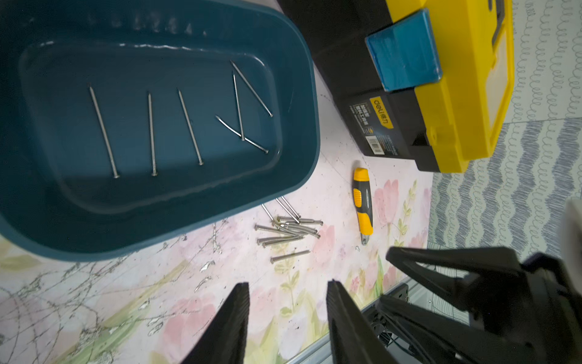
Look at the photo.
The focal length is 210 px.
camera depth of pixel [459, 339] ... 12.3 centimeters
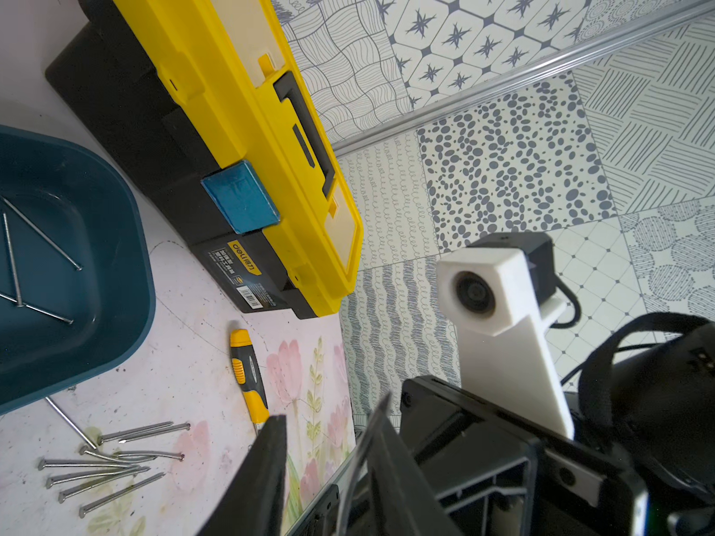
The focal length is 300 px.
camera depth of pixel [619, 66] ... 66.9 centimeters
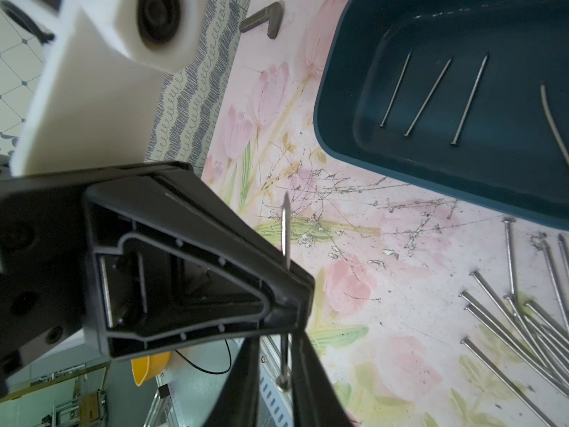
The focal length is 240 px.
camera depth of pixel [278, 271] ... 8.2 centimeters
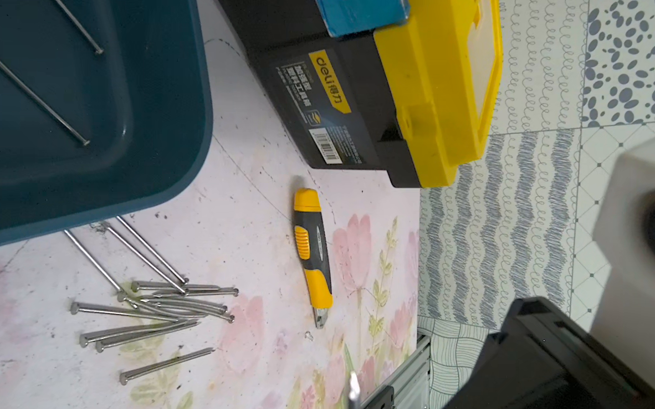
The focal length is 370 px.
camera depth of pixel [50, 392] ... 21.4 centimeters
